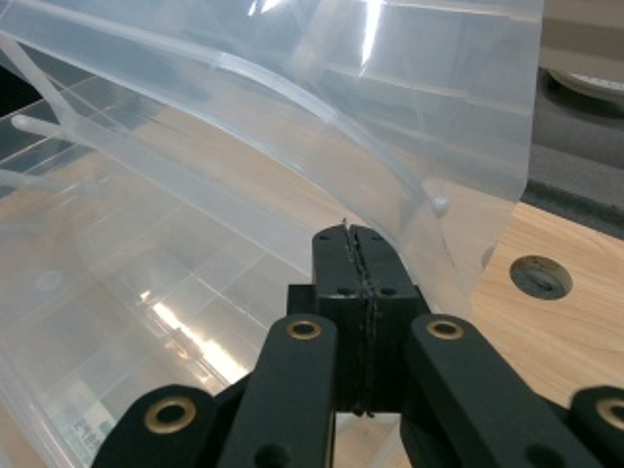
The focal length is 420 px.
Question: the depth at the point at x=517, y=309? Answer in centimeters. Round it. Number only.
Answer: 34

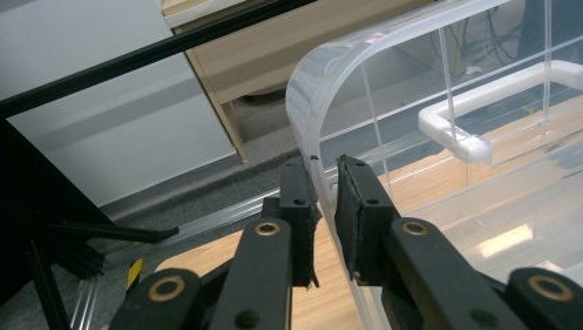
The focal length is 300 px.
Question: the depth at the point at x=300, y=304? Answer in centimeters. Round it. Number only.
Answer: 32

